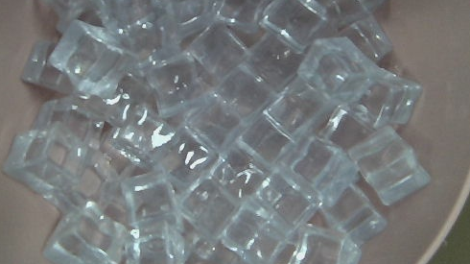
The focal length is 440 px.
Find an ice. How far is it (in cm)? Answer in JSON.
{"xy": [387, 163], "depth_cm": 19.1}
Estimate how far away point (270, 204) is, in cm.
19.9
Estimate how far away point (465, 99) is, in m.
0.17
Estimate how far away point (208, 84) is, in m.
0.20
